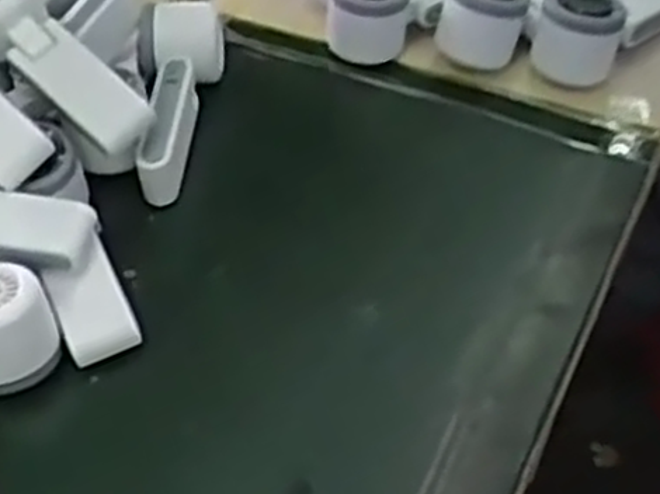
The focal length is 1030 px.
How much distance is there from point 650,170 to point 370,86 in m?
0.21

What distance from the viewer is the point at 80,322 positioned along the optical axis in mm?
585

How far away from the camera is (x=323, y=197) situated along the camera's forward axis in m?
0.71

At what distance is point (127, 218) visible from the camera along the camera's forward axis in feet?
2.19

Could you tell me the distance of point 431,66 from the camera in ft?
2.54

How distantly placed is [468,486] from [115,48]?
382 mm

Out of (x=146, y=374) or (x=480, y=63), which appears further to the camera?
(x=480, y=63)

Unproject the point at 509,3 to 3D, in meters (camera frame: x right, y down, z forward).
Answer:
(0.125, -0.169, 0.715)

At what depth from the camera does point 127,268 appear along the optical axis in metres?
0.64

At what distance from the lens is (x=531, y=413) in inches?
21.93

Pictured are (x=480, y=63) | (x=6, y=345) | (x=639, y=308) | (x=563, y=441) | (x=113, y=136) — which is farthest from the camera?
(x=563, y=441)

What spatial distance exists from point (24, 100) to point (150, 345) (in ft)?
0.67

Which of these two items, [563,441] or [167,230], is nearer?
[167,230]

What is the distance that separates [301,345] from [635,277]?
2.162 feet

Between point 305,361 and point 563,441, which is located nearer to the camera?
point 305,361

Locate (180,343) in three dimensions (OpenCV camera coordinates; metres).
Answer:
(-0.085, 0.054, 0.580)

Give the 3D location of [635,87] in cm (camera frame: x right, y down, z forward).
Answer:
(23.5, -12.2, 78.7)

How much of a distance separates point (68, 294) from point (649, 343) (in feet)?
2.65

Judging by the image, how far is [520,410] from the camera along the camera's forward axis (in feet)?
1.84

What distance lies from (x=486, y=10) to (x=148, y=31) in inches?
9.36

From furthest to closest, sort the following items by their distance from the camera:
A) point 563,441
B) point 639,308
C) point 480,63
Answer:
point 563,441 > point 639,308 > point 480,63

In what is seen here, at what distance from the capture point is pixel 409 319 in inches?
23.26

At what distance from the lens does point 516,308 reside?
2.003 feet
